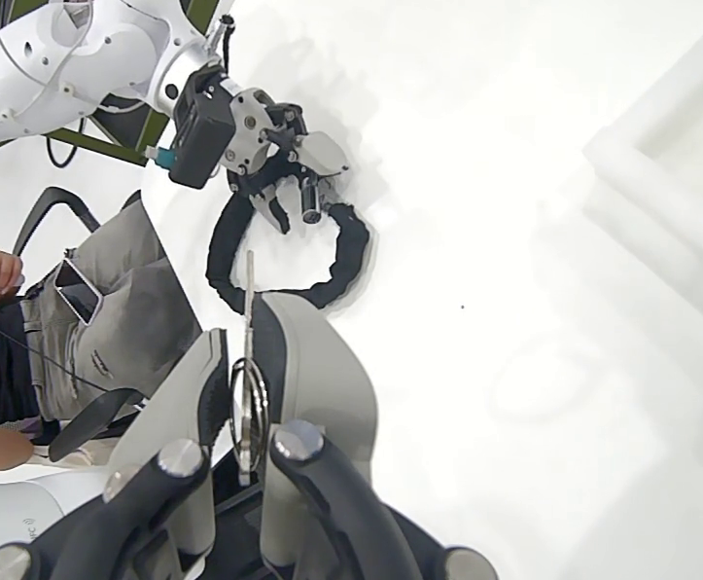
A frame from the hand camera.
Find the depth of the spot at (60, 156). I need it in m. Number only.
2.43
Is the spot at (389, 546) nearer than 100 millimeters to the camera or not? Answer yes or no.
yes
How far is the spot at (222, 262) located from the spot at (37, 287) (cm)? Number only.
68
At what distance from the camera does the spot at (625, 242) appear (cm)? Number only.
34
